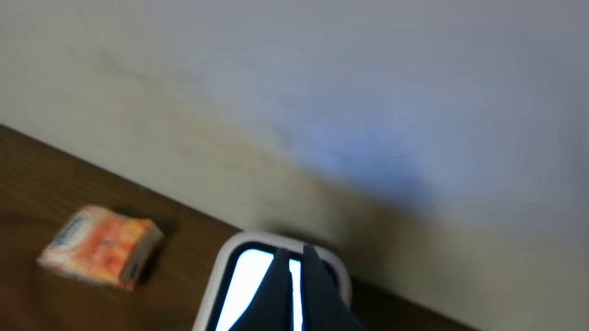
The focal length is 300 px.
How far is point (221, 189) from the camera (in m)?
0.261
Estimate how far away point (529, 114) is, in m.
0.134
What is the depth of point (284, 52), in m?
0.155
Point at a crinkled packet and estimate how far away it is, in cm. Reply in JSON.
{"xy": [98, 251], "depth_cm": 23.0}
